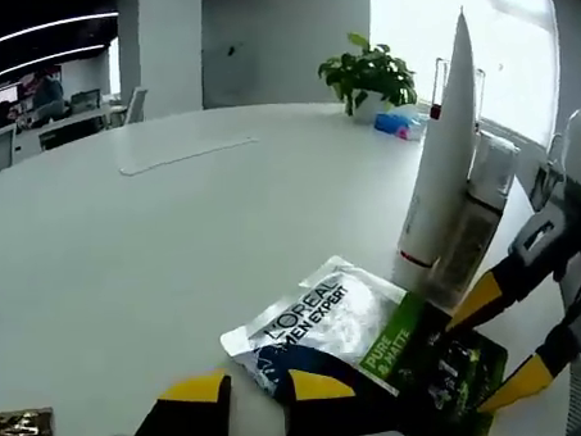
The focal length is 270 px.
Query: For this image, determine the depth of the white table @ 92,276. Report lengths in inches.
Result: approx. 6.6 inches
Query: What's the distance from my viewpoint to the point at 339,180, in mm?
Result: approx. 370 millimeters
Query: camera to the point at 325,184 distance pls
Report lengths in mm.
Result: approx. 353 millimeters
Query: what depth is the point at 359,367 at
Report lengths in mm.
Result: approx. 125 millimeters
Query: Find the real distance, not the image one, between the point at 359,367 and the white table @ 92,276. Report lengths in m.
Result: approx. 0.199 meters
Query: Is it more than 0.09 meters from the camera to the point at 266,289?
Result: yes
